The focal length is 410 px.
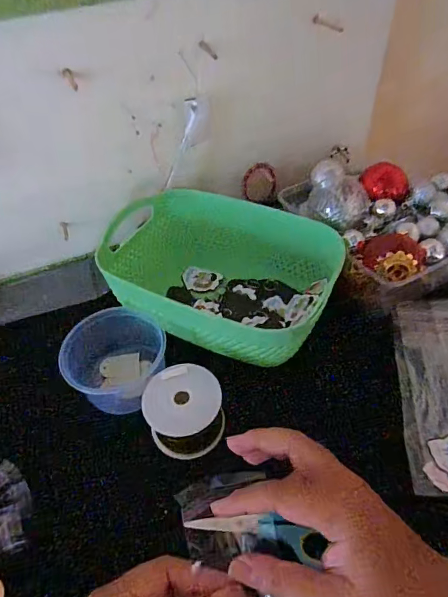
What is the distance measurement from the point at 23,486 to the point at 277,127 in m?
0.494

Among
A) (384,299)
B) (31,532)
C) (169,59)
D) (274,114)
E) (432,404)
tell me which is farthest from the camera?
(274,114)

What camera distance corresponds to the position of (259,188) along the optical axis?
1.902ft

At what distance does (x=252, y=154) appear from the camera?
55.6 centimetres

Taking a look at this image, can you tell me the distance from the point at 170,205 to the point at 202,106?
4.74 inches

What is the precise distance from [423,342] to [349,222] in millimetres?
146

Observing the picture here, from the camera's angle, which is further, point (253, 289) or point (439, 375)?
point (253, 289)

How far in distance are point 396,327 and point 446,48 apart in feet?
2.321

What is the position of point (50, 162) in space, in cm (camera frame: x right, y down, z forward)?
(-23.5, -18.3, 56.0)

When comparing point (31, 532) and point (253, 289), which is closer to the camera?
point (31, 532)

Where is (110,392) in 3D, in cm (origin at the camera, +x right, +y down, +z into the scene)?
(-11.1, 9.2, 40.4)

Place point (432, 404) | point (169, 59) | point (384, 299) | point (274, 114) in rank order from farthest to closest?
1. point (274, 114)
2. point (169, 59)
3. point (384, 299)
4. point (432, 404)

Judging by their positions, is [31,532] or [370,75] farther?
[370,75]

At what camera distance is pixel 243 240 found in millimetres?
498

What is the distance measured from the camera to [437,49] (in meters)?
0.824

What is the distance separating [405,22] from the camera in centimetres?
84.9

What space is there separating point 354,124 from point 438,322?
0.324 meters

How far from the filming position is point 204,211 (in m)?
0.492

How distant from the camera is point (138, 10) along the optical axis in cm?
45.9

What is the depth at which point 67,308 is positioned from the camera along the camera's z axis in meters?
0.501

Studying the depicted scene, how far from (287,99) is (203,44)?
13.5cm

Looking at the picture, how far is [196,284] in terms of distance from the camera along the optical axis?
505mm

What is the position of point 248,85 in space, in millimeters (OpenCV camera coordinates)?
(29, -258, 502)
